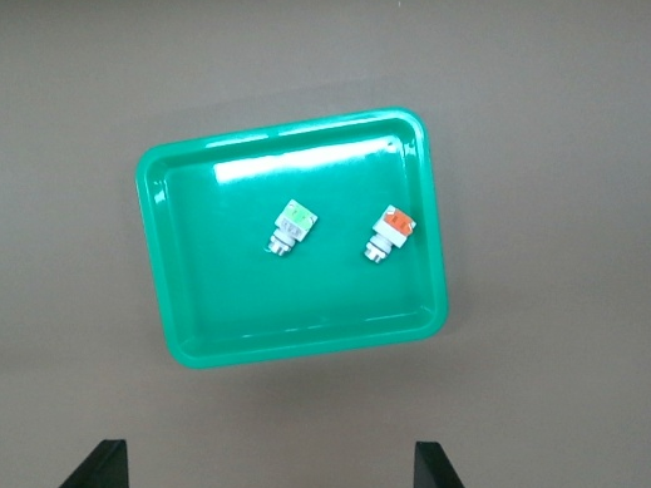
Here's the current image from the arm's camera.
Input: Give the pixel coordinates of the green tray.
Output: 225,301
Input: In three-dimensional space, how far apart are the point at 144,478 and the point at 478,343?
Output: 0.467 m.
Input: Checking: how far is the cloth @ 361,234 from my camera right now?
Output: Cloth not found.
